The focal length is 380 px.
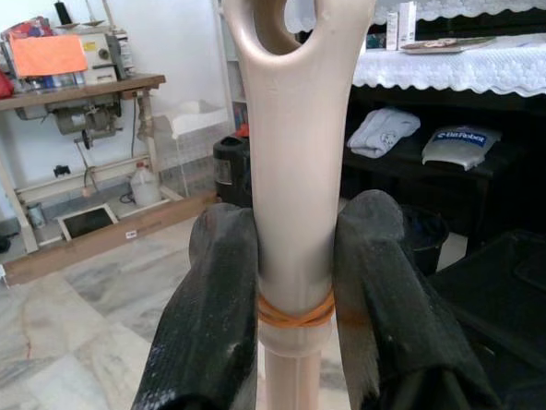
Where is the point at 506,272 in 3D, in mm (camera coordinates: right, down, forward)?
(582, 169, 940)

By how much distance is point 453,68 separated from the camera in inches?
41.50

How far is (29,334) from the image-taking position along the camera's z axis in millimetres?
1234

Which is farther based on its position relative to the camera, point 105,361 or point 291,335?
point 105,361

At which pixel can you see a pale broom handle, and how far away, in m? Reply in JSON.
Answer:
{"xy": [293, 164], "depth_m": 0.078}

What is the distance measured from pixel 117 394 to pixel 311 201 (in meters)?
1.12

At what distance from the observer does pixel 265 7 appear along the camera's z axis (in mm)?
73

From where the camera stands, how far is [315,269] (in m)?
0.09

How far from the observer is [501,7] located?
1133 mm

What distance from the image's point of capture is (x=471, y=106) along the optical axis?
104.2 centimetres

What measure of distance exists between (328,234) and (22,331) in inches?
59.15

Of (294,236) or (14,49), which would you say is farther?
(14,49)

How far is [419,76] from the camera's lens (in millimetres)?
1130

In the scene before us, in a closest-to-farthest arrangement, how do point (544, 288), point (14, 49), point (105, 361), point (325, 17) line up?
point (325, 17), point (544, 288), point (105, 361), point (14, 49)

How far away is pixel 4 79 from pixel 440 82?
5.114ft

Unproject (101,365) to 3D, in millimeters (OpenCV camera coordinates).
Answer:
(-499, 467, 1088)

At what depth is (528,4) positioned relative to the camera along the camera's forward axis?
1.09 m
